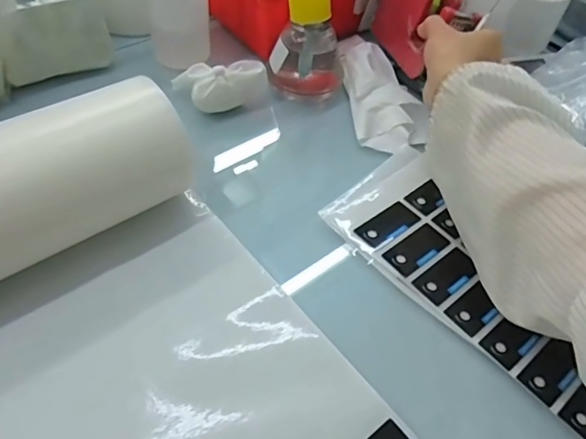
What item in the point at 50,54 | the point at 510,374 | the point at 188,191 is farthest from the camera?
the point at 50,54

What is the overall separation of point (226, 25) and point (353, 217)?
1.054 feet

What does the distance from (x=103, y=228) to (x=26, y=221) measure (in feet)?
0.19

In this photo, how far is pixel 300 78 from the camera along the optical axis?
1.756 feet

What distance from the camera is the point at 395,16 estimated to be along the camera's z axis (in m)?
0.56

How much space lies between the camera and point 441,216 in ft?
1.43

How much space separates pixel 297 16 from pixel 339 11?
133 millimetres

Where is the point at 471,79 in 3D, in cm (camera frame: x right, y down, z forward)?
(13.8, -10.8, 38.4)

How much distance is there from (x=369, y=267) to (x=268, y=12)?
294 mm

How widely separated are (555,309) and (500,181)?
91mm

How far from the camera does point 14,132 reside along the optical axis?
37.0cm

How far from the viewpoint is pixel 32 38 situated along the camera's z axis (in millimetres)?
473

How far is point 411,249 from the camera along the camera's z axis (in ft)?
1.36

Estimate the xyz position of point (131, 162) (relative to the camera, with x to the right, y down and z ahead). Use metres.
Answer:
(-0.135, -0.048, 0.415)

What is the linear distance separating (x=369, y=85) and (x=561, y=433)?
35.3 cm

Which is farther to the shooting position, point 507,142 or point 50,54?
point 50,54

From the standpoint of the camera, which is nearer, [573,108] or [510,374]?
[510,374]

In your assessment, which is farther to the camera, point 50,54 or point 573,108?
point 50,54

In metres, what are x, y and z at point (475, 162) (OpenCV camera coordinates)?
(0.133, -0.042, 0.362)

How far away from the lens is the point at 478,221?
1.203ft

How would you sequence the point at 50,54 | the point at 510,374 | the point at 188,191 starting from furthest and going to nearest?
the point at 50,54 → the point at 188,191 → the point at 510,374

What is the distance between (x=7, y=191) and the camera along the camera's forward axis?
37.3cm

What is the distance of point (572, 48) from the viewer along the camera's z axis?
518 mm
